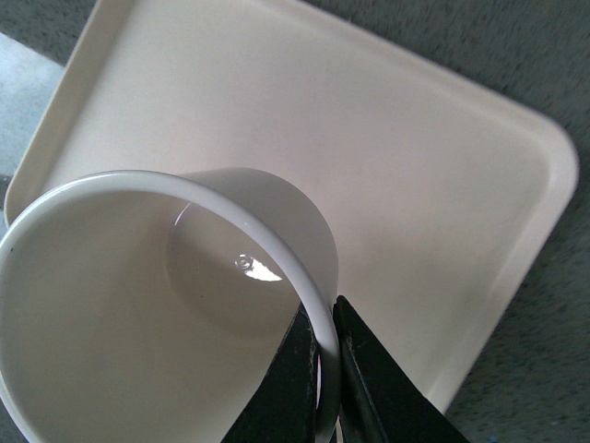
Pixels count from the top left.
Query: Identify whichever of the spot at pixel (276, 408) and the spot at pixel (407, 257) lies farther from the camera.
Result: The spot at pixel (407, 257)
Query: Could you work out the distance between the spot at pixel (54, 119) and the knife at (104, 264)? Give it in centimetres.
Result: I can't spot any knife.
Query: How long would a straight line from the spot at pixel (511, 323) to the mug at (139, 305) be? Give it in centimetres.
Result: 20 cm
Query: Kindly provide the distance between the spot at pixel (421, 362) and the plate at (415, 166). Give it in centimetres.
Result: 12 cm
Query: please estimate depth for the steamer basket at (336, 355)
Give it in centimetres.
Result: I don't see any steamer basket in this image.
